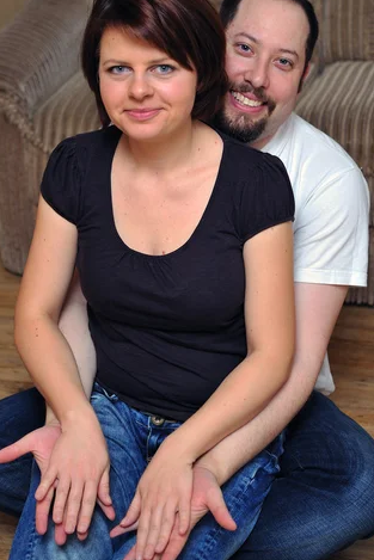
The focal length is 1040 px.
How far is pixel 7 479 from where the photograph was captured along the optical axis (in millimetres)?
1748

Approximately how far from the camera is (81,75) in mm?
2859

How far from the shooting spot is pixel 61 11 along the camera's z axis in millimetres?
2887

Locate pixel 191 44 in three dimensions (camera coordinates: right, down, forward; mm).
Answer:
(6, -322, 1430)

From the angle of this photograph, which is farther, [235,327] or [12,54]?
[12,54]

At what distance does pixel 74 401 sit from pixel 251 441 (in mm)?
271

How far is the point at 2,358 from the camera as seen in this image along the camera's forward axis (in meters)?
2.45

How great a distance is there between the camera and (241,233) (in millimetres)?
1509

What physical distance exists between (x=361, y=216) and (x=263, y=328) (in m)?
0.33

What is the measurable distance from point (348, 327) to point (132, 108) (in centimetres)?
126

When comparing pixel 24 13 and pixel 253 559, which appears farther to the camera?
pixel 24 13

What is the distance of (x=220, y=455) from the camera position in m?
1.51

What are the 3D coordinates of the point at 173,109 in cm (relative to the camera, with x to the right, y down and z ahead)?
(-2, -24, 146)

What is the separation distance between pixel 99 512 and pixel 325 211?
609 millimetres

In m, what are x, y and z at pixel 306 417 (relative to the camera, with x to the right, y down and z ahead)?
(0.20, 0.23, 1.78)

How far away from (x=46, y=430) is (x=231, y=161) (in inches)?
19.3

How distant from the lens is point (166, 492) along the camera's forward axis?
1438 millimetres

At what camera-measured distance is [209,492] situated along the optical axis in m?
1.44

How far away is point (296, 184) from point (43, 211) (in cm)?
43

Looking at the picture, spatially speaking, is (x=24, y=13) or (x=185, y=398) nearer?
(x=185, y=398)

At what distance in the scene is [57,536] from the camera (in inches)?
56.4
